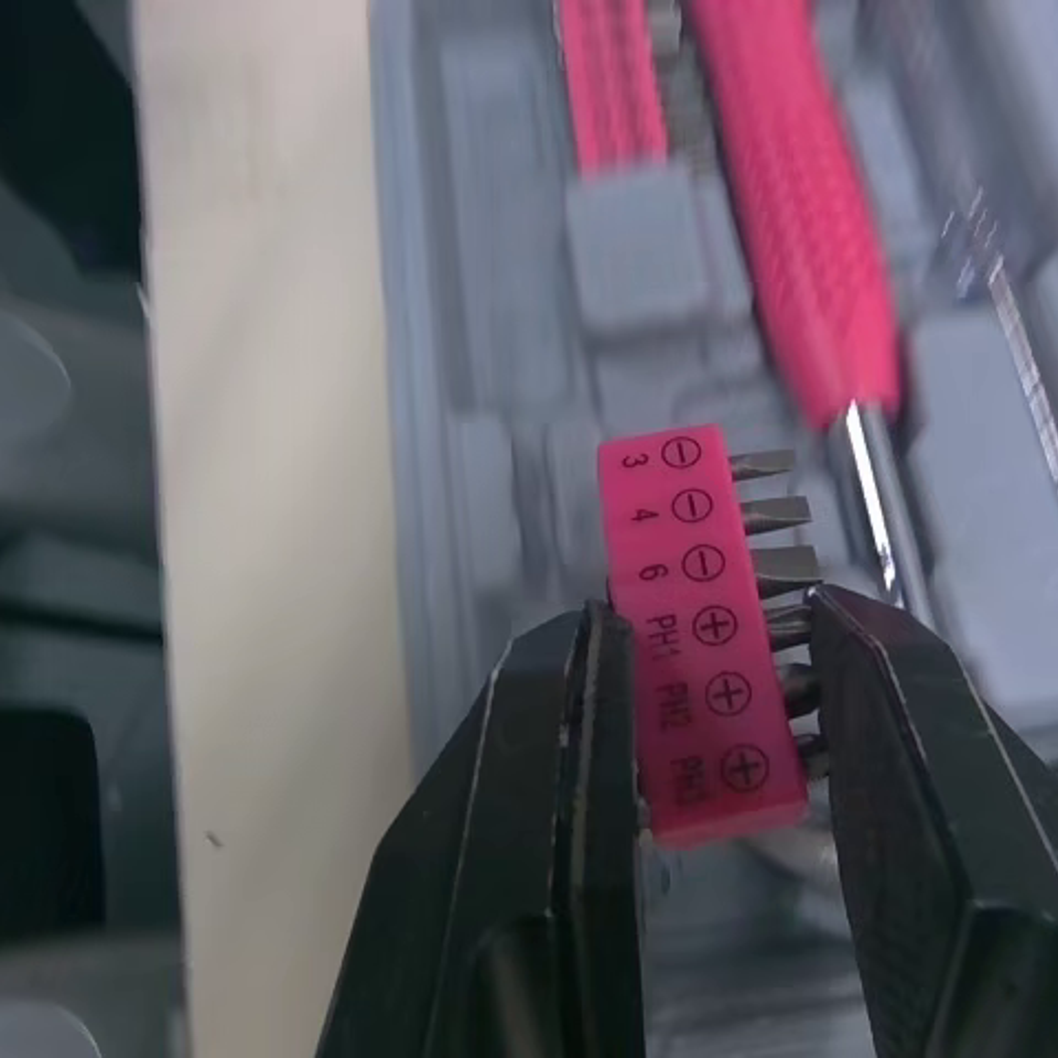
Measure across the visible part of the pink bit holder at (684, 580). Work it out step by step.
Actual size ≈ 4.7 cm
Endpoints: (656, 433), (733, 836)
Size in the image = √((733 - 656)² + (836 - 433)²) = 410 px
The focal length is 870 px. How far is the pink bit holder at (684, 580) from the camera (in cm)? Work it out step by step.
Distance from the camera = focal length × actual size / size in the image = 870 × 4.7 / 410 = 10.0 cm
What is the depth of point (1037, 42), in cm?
15.0
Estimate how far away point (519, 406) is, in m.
0.15
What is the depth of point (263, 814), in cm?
14.2
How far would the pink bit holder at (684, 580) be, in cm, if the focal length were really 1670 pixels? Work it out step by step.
Distance from the camera = focal length × actual size / size in the image = 1670 × 4.7 / 410 = 19.1 cm
